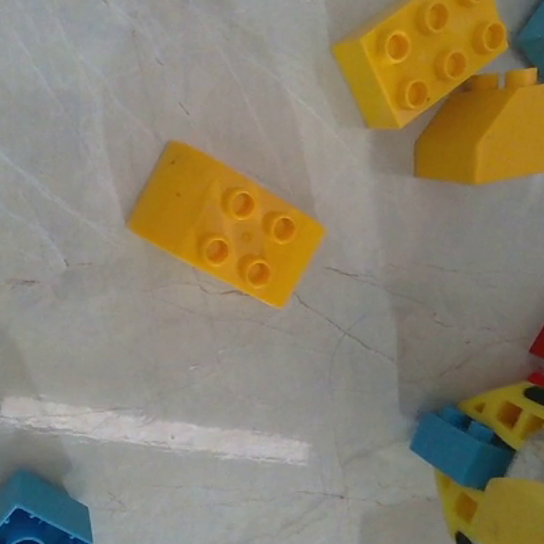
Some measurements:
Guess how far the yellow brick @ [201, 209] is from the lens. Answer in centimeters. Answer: 16.2 cm.
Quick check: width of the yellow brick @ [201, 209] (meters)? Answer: 0.031 m.
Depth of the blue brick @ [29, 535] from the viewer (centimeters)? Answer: 17.2 cm.
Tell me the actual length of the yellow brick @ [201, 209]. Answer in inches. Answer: 2.4 in.
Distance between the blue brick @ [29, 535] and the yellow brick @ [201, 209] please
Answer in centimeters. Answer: 11.8 cm.
